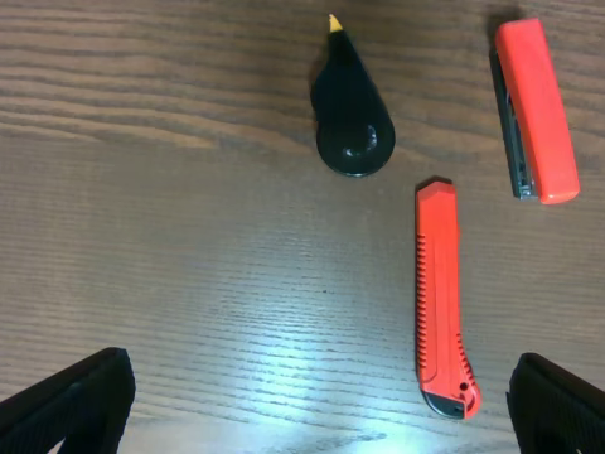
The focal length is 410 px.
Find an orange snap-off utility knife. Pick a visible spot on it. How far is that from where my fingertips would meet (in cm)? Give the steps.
Where the fingertips would meet: pixel (315, 372), depth ≈ 9.5 cm
Orange snap-off utility knife: pixel (449, 386), depth ≈ 25.3 cm
Ahead = object depth - fingertip depth = 25.3 - 9.5 = 15.8 cm
Right of the fingertips ≈ 8.2 cm
Down from the fingertips ≈ 6.5 cm
Straight-line distance = √(ahead² + right² + down²) = √(15.8² + 8.2² + 6.5²) = 19.0 cm
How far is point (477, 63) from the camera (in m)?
0.254
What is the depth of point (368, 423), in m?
0.272
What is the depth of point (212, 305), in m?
0.269
